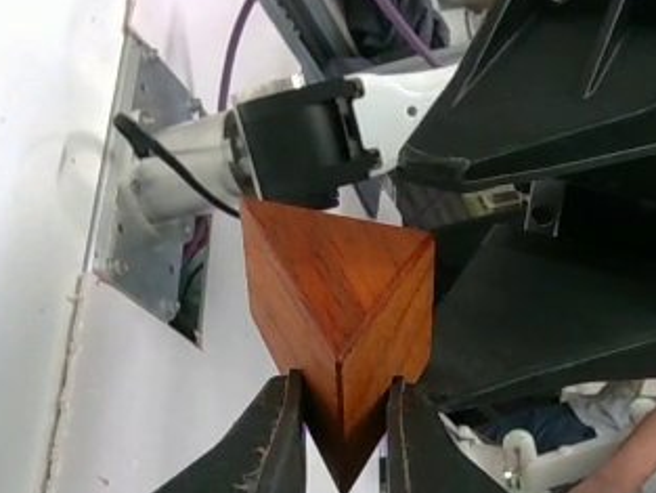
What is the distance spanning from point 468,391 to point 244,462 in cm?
7.6

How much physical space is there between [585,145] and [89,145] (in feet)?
1.53

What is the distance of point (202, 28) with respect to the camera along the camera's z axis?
29.36 inches

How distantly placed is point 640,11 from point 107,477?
0.42 m

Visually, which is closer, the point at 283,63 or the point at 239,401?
the point at 239,401

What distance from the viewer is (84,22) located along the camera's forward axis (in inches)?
23.18

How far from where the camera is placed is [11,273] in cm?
46.9

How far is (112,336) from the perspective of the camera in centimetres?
53.1

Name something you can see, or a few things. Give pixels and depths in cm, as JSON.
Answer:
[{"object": "red-brown wooden wedge block", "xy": [336, 292], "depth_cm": 13.6}]

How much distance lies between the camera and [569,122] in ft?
0.49

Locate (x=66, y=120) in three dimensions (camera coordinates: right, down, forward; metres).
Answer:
(-0.167, -0.080, 0.544)

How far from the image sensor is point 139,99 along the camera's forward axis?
24.75 inches

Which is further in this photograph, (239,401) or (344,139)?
(239,401)

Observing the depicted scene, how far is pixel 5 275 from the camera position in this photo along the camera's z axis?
0.46 meters

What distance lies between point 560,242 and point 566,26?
0.06 meters

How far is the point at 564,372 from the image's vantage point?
0.17m

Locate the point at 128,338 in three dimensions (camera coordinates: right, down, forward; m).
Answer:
(-0.130, 0.061, 0.547)

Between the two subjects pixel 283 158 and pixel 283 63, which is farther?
pixel 283 63
